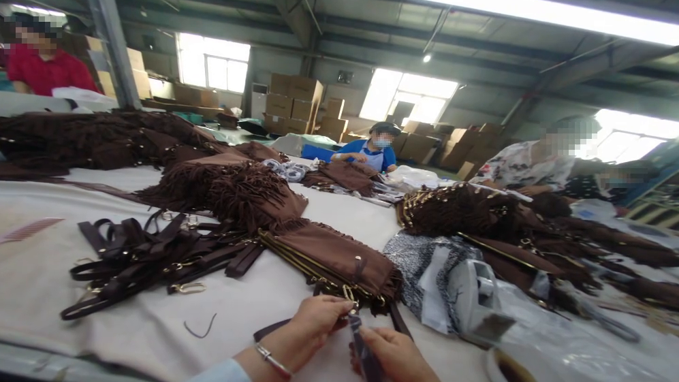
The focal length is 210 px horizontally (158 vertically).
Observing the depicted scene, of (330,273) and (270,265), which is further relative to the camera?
(270,265)

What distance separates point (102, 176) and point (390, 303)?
1130 mm

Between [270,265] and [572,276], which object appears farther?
[572,276]

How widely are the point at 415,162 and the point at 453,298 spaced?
7.574 metres

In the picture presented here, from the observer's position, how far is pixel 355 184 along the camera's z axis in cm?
114.9

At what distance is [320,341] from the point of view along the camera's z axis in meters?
0.280

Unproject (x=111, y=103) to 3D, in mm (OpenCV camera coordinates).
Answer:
(-1549, -783, 1440)

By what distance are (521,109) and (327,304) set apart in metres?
9.187

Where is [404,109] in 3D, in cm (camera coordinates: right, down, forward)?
(180.1, -300.4, 637.4)

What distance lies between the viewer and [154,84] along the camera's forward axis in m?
6.982

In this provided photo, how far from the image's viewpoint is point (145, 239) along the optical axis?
1.483 feet

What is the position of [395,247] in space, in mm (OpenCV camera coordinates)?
(178, 242, 670)

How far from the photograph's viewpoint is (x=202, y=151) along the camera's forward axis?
1.083 m

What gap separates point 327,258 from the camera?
0.473m

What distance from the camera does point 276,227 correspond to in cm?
57.5

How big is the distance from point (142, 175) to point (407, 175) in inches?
56.13

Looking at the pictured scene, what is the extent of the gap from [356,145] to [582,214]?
182.3 centimetres

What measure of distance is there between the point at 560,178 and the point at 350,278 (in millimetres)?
2060

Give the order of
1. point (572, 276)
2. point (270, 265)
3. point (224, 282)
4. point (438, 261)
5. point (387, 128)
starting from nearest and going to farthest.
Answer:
point (224, 282) < point (270, 265) < point (438, 261) < point (572, 276) < point (387, 128)

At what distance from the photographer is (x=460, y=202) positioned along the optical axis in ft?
2.600

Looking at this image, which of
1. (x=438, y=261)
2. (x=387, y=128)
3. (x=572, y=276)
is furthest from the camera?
(x=387, y=128)

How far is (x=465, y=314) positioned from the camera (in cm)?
42.0

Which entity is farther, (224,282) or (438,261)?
(438,261)
